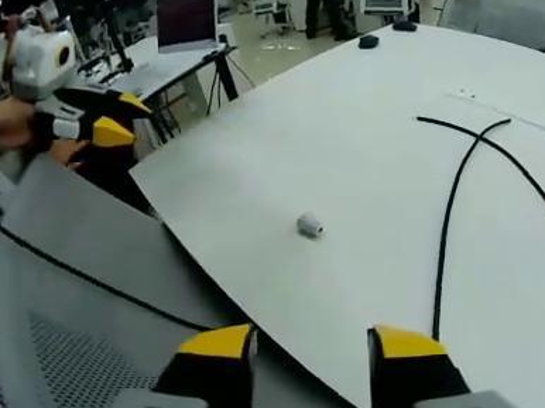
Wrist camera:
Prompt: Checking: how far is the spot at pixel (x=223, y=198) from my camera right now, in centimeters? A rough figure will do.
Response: The camera is 47 centimeters from the spot at pixel (x=223, y=198).

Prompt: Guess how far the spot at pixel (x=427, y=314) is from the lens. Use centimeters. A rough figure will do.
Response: About 26 centimeters.

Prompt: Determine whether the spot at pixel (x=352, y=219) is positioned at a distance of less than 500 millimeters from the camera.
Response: Yes

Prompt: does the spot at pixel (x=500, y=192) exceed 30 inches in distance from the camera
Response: No

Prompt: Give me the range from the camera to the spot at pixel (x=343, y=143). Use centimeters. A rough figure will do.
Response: The spot at pixel (x=343, y=143) sits about 49 centimeters away.

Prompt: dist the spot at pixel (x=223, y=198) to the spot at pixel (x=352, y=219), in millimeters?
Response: The distance is about 206 millimeters.

